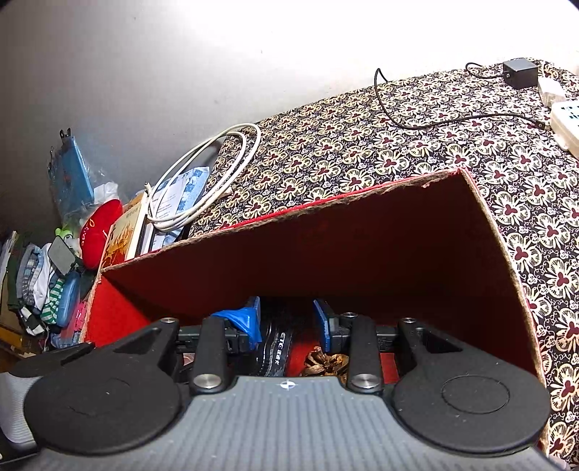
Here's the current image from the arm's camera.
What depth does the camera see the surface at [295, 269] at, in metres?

~0.183 m

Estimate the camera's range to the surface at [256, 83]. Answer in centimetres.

~44.3 cm

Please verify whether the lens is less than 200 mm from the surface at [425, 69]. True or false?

False

